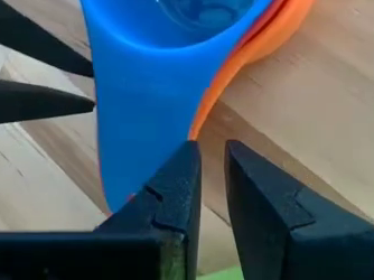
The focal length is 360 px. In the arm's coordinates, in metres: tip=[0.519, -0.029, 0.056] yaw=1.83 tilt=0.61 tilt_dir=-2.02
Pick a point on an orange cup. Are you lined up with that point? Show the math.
Orange cup: at (280, 13)
Going straight down, the gripper lands at: (263, 138)
Gap right in the image ≈ 0.019 m
Gap up in the image ≈ 0.040 m
Image right, in the arm's axes = (cos(yaw), sin(yaw)) = (cos(1.83), sin(1.83)) = (-0.256, 0.967)
Image up, in the arm's axes = (-sin(yaw), cos(yaw)) = (-0.967, -0.256)
Move = gap right × image right + gap up × image up = 0.019 × (-0.256, 0.967) + 0.040 × (-0.967, -0.256) = (-0.044, 0.008) m
Goal = tip + move = (0.519, -0.029) + (-0.044, 0.008) = (0.475, -0.021) m
Length of the move = √((-0.044)² + 0.008²) = 0.045 m
Lined up (within 0.02 m)? 0.045 ≥ 0.02, so no
